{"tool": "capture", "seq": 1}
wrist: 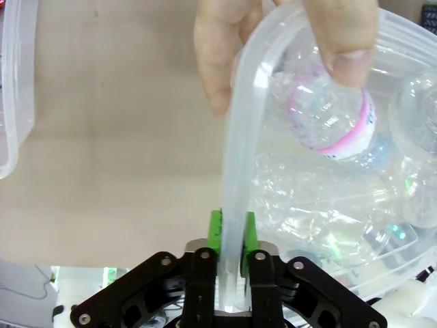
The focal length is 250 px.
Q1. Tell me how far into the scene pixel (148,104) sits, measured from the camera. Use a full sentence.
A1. Pixel (148,104) lies at roughly 30.0 cm from the camera.

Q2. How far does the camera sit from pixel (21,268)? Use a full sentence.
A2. Pixel (21,268) sits 141.9 cm from the camera.

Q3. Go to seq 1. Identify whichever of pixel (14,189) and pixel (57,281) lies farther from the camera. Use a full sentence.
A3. Between pixel (14,189) and pixel (57,281), the more distant from the lens is pixel (57,281).

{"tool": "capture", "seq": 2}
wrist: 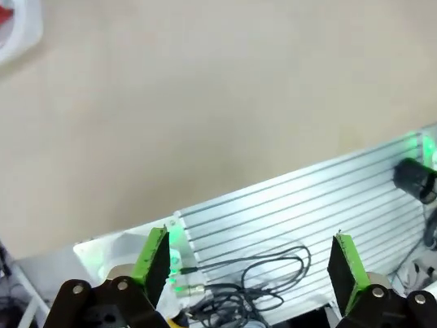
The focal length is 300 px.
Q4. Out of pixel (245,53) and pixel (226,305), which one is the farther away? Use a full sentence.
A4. As for pixel (245,53) and pixel (226,305), the farther away is pixel (226,305).

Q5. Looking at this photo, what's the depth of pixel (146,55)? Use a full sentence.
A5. From where the picture was taken, pixel (146,55) is about 34.6 cm away.

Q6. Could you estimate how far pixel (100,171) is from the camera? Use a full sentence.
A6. The distance between the lens and pixel (100,171) is 38.5 cm.

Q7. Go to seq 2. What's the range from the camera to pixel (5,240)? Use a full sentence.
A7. The image puts pixel (5,240) at a depth of 39.9 cm.

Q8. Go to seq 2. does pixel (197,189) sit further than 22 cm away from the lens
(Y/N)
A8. Y

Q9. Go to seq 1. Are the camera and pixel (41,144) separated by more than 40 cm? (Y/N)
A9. N

